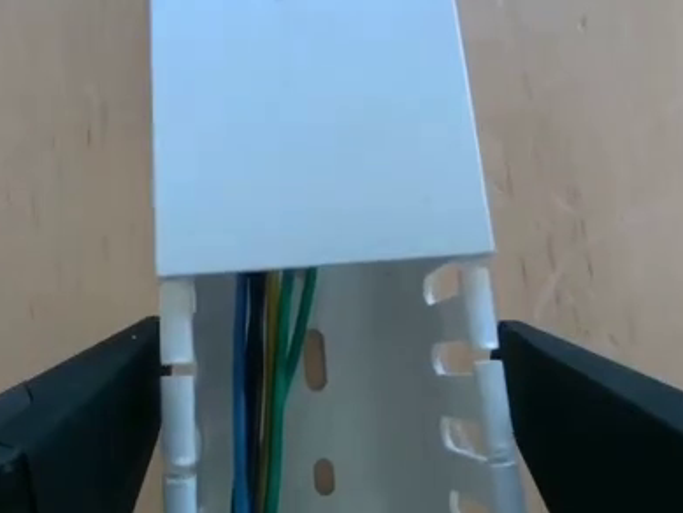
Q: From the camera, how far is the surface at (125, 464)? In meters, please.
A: 0.08 m
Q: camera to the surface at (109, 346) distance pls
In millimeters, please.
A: 85 mm
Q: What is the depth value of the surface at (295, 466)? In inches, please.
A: 5 in
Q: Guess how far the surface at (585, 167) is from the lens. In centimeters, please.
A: 15 cm
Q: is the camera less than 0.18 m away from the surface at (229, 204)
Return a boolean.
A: true
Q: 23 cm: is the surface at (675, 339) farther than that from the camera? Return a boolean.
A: false
